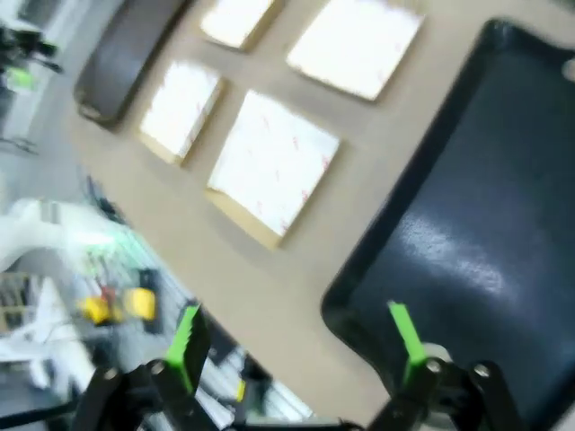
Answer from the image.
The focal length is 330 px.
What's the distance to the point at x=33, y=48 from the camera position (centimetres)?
Along the camera's viewing axis, the point at x=33, y=48 is 207.1 centimetres out.
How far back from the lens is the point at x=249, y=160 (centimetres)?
The point at x=249, y=160 has a depth from the camera of 39.5 centimetres.
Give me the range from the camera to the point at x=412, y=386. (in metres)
The distance between the lens and the point at x=412, y=386 is 0.081 metres.
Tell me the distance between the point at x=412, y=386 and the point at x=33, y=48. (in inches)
Measured in 3D, the distance from the point at x=412, y=386 to the point at x=33, y=48 is 142.8 inches.
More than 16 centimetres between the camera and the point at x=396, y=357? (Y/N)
N
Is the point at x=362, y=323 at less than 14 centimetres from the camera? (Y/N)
N
